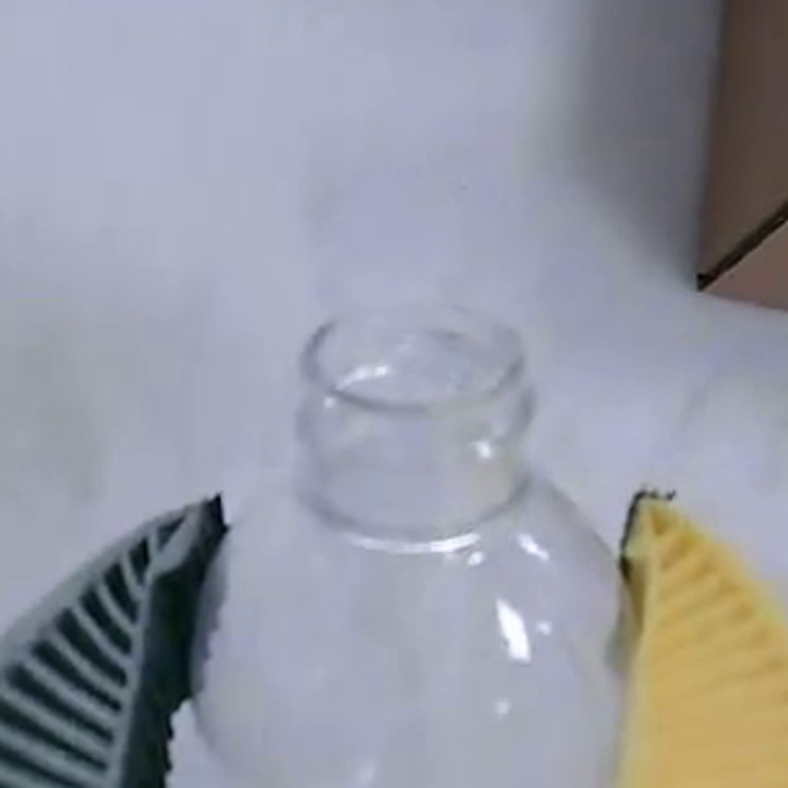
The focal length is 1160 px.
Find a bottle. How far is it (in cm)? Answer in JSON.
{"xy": [409, 650], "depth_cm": 10.7}
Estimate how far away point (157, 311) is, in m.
0.23
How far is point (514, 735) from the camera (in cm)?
10.6
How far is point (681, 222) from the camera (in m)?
0.25
